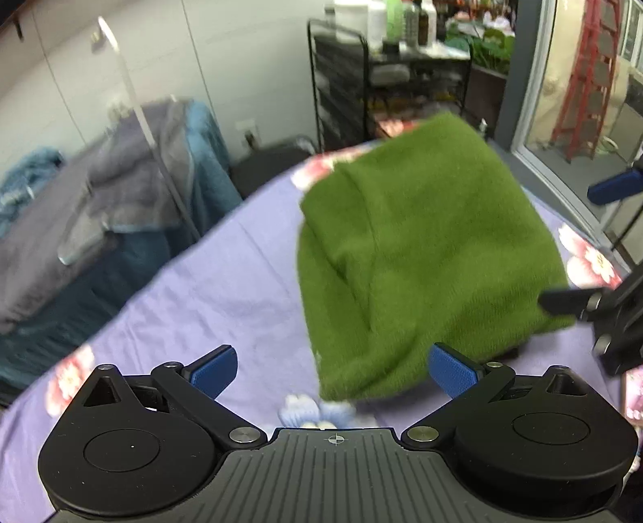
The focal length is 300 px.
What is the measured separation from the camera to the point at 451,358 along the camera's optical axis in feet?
0.361

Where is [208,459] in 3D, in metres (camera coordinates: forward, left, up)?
(0.049, 0.024, -0.040)

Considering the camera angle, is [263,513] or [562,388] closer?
[263,513]

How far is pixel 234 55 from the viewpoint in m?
0.918

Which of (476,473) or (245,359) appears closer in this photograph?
(476,473)

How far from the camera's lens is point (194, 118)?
30.17 inches

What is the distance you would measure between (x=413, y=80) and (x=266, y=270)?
2.192 ft

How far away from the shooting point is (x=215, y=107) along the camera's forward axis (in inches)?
41.45

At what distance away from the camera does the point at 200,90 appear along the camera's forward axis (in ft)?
3.217

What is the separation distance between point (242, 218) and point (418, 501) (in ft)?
1.454

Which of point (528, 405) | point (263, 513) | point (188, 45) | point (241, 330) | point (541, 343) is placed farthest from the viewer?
point (188, 45)

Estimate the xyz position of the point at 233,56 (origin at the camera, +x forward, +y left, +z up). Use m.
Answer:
(0.921, 0.338, 0.780)

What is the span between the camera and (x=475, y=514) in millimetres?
33

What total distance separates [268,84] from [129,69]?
0.572 m

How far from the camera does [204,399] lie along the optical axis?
0.074 meters

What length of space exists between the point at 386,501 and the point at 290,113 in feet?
4.303

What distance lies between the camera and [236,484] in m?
0.043

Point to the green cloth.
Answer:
[427, 249]
